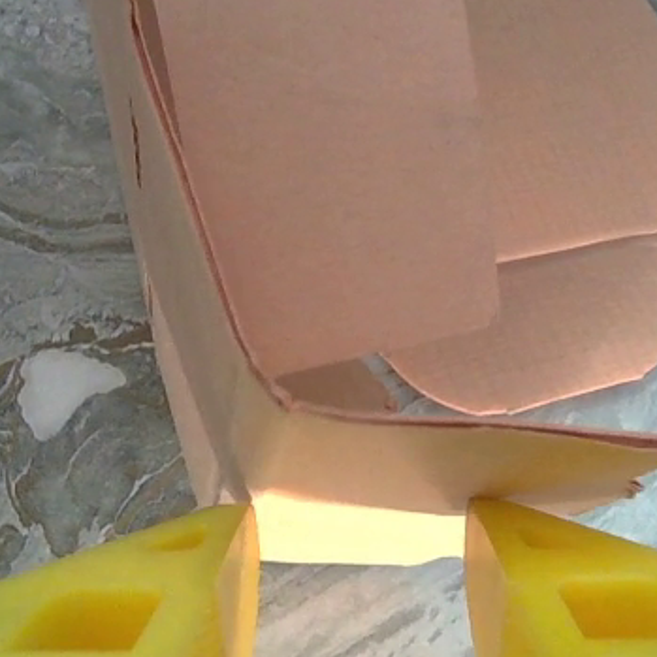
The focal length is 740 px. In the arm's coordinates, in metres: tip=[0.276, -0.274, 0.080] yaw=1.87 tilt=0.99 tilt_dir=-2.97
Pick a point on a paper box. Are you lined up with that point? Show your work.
Paper box: at (304, 134)
Spot straight below the gripper: (358, 544)
Gap right in the image: about -0.012 m
Gap up in the image: about 0.038 m
Image right, in the arm's axes = (cos(yaw), sin(yaw)) = (cos(1.87), sin(1.87)) = (-0.295, 0.956)
Image up, in the arm's axes = (-sin(yaw), cos(yaw)) = (-0.956, -0.295)
Move = gap right * image right + gap up * image up = -0.012 * (-0.295, 0.956) + 0.038 * (-0.956, -0.295) = (-0.033, -0.023) m
Goal = tip + move = (0.276, -0.274) + (-0.033, -0.023) = (0.243, -0.297) m
Distance to move = sqrt((-0.033)^2 + (-0.023)^2) = 0.040 m
Lined up (within 0.02 m)? 0.040 >= 0.02, so no
